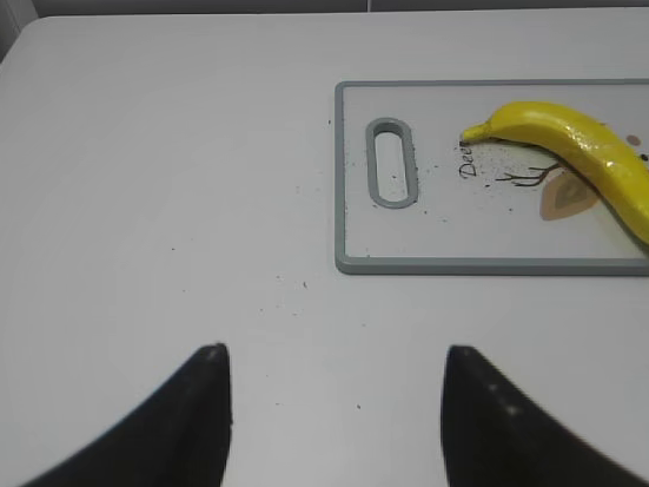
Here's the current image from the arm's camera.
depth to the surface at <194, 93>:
557 millimeters
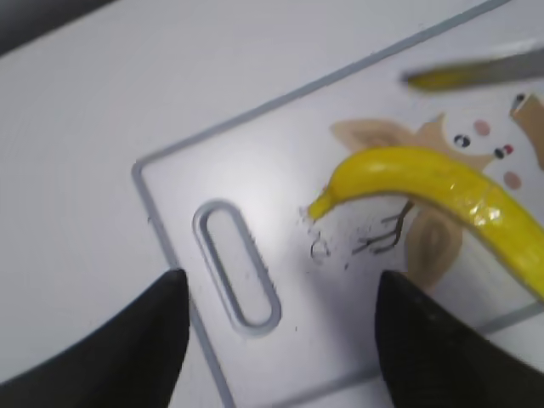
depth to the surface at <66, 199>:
338 millimeters
